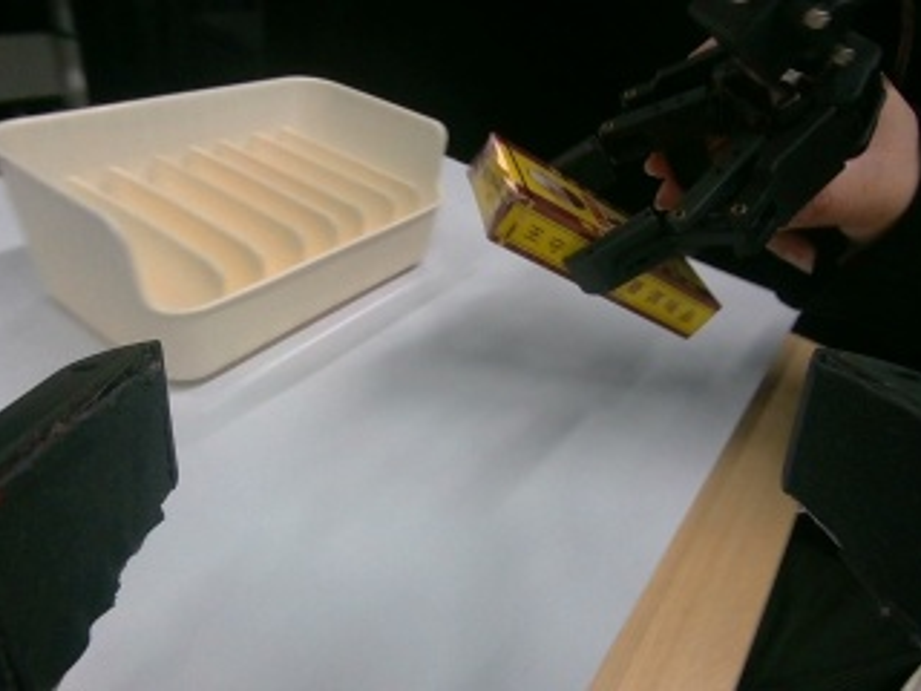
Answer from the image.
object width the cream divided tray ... 241 mm
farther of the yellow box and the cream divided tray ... the cream divided tray
